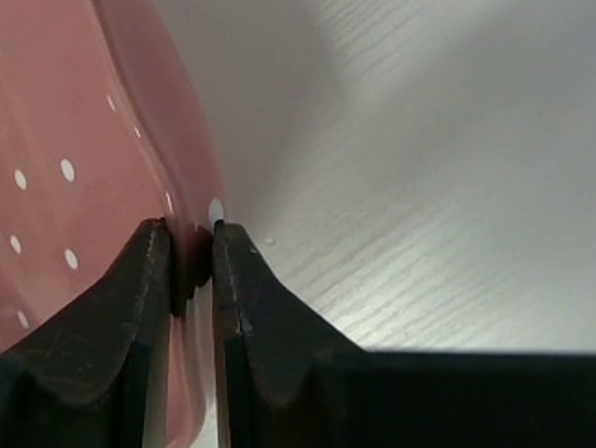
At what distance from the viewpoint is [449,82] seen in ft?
0.74

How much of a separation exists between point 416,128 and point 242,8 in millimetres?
67

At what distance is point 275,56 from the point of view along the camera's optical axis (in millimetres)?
234

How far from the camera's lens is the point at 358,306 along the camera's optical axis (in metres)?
0.25

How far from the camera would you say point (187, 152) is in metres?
0.15

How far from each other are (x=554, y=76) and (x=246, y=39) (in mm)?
94

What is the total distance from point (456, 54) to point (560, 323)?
0.293 feet

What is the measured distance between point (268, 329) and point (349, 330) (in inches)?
6.68

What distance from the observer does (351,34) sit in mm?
228

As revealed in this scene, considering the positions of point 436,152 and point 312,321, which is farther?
point 436,152

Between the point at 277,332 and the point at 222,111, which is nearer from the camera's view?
the point at 277,332

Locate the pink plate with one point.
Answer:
[4, 139]

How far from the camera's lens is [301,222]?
0.25 metres

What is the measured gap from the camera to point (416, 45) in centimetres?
22.5

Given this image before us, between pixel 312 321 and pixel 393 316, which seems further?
pixel 393 316

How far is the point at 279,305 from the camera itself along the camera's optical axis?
9.9cm

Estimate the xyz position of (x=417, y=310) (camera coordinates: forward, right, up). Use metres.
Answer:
(0.250, 0.038, -0.027)

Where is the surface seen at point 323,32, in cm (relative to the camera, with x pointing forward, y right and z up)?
(22.9, 0.8, 6.1)
